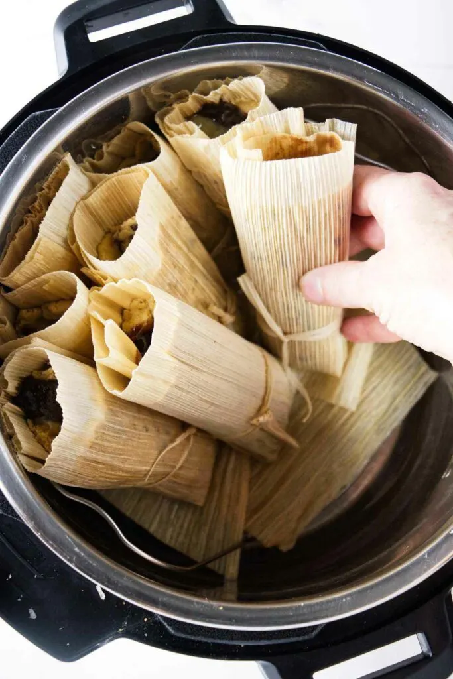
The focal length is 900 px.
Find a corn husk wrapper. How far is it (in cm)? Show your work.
Position in the image: (292, 227)
Opposite edges: (284, 111), (300, 367)
Apparent span = √((300 - 284)² + (367 - 111)²) = 256 px
True span ≈ 11.3 cm
Distance = focal length · true span / apparent span = 900 · 11.3 / 256 = 39.7 cm
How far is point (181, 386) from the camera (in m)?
0.393
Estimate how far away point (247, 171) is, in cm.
37.8
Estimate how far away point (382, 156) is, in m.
0.450
